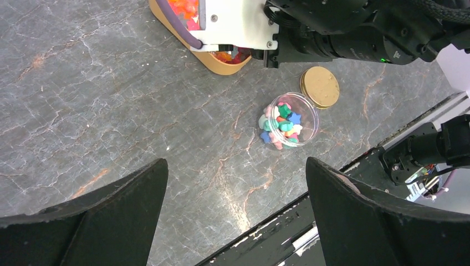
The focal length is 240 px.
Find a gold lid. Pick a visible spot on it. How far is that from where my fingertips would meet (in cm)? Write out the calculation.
Where the fingertips would meet: at (235, 163), depth ≈ 14.9 cm
Gold lid: at (318, 82), depth ≈ 45.6 cm
Forward = object depth − fingertip depth = 45.6 − 14.9 = 30.7 cm
Right of the fingertips ≈ 15.5 cm
Down from the fingertips ≈ -11.6 cm
Straight-line distance = √(forward² + right² + down²) = √(30.7² + 15.5² + (-11.6)²) = 36.3 cm
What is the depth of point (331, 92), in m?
0.461
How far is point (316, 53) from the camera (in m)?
0.220
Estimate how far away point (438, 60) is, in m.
0.645
